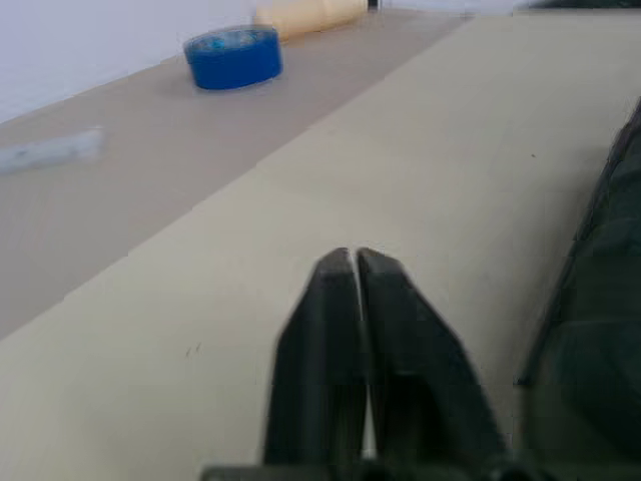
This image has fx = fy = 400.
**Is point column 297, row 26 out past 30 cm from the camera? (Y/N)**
Y.

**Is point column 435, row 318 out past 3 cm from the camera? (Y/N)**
Y.

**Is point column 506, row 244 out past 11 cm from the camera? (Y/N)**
Y.

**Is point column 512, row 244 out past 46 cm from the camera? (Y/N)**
N.

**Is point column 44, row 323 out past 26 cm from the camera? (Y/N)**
N.

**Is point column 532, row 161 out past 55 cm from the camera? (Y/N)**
N.

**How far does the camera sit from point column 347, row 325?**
Close to 6.7 cm.

